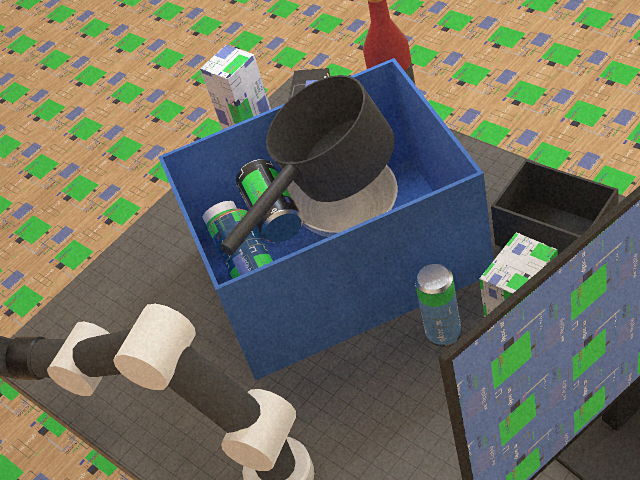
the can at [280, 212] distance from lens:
149 centimetres
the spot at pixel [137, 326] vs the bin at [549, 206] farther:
The bin at [549, 206]
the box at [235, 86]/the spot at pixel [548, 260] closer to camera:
The spot at pixel [548, 260]
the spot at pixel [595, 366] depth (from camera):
117 centimetres
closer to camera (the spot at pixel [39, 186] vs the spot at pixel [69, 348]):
The spot at pixel [69, 348]
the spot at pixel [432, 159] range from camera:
163 centimetres
